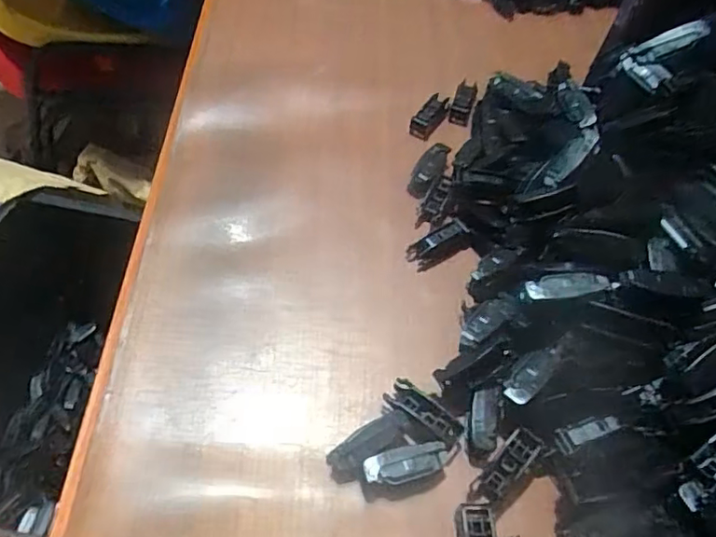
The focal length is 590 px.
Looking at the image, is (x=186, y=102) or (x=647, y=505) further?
(x=186, y=102)

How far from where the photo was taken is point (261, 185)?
0.457 meters

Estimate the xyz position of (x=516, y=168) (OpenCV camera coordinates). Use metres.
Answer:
(0.122, -0.077, 0.451)

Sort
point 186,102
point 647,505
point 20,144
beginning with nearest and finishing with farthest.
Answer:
point 647,505, point 186,102, point 20,144

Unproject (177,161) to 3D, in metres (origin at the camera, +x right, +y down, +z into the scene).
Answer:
(-0.142, -0.084, 0.458)

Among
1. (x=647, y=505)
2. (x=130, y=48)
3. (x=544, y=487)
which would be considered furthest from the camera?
(x=130, y=48)

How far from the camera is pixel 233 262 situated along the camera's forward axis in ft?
1.333

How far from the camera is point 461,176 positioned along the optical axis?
45.3cm

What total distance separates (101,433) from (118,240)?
0.572 m

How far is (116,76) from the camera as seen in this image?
919 mm

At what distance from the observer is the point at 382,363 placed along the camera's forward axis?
1.225ft

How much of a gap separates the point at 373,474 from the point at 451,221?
0.648 feet

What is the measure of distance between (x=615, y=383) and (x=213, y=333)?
0.243 metres

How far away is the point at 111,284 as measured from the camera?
2.978ft

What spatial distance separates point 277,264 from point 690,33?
349 mm

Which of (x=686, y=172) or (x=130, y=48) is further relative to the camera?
(x=130, y=48)

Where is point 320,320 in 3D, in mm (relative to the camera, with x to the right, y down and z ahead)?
(-25, 34, 386)

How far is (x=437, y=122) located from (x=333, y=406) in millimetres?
287

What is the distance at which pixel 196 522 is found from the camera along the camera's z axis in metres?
0.304

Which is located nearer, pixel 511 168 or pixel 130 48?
pixel 511 168

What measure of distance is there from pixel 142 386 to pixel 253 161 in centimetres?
20.5

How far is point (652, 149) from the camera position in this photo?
403 millimetres

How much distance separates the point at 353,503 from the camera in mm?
320
